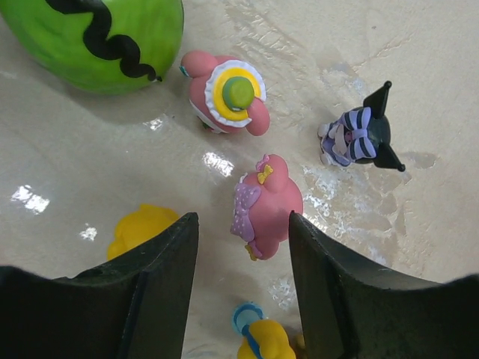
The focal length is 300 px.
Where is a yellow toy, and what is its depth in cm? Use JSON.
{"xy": [145, 224], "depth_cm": 14.8}
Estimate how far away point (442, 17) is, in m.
0.242
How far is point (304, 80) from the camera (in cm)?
21.6
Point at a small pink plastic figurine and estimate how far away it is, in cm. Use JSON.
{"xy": [227, 87], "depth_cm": 14.5}
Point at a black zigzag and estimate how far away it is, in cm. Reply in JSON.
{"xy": [120, 46], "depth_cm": 12.7}
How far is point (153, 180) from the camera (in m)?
0.193
